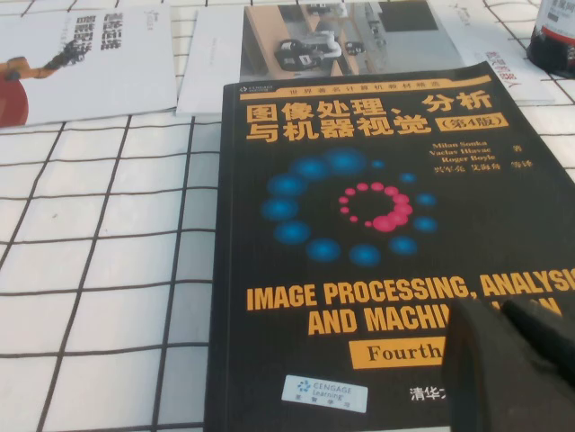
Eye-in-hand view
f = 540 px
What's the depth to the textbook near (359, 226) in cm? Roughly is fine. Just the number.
27
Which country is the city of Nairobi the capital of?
Nairobi is the capital of Kenya.
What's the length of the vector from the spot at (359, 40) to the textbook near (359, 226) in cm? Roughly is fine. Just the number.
29
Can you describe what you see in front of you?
A black book with orange and yellow lettering lies on a white cloth with a black grid pattern. Behind it are some printed leaflets or booklets, and part of a dark object with a label shows at the top right. A dark gripper finger reaches in from the bottom right corner.
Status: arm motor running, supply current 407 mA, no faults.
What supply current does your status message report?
407 mA
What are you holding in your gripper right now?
Nothing that I can see
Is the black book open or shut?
The black book is shut, with its front cover facing up.
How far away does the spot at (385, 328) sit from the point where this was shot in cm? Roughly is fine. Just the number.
22
